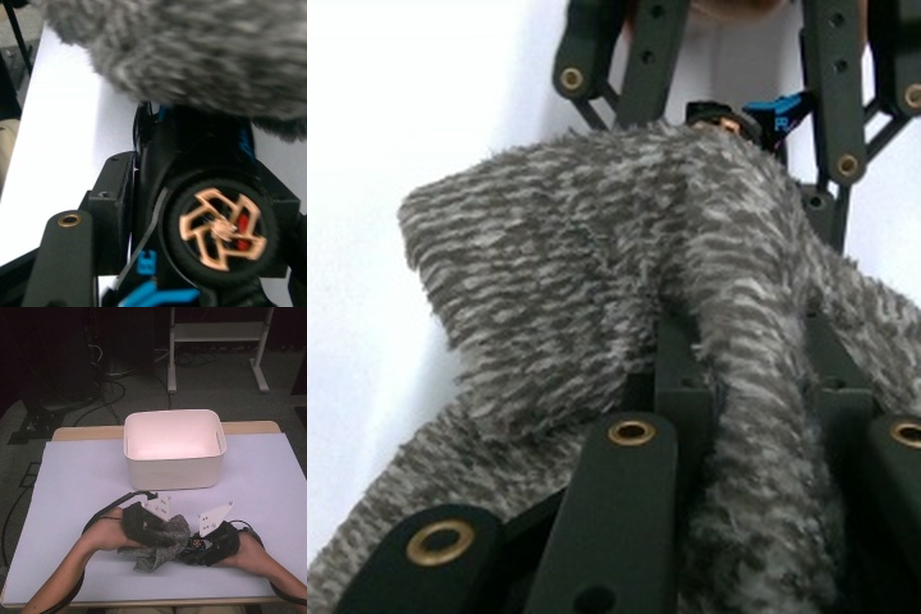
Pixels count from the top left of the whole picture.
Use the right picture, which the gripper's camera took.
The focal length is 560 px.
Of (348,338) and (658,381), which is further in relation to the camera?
(348,338)

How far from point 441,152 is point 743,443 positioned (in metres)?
0.184

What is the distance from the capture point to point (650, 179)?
0.283 feet

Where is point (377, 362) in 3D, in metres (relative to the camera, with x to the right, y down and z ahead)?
(-0.075, 0.018, 0.190)

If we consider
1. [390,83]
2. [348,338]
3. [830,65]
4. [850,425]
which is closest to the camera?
[850,425]

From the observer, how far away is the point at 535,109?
0.723 ft

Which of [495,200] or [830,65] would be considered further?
[830,65]

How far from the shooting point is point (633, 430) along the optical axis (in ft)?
0.228

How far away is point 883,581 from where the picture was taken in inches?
2.33

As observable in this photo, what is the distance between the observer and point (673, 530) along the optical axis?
5.3 centimetres

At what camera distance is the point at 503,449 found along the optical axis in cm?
9.0

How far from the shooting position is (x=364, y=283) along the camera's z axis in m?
0.199

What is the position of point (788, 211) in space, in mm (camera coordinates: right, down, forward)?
(28, -15, 85)

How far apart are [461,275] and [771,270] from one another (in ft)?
0.150

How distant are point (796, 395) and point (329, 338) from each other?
169 mm

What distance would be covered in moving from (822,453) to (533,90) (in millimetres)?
195

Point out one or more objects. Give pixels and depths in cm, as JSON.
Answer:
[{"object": "cloth", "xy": [643, 257], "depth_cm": 8.7}]

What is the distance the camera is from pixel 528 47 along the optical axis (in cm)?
23.0
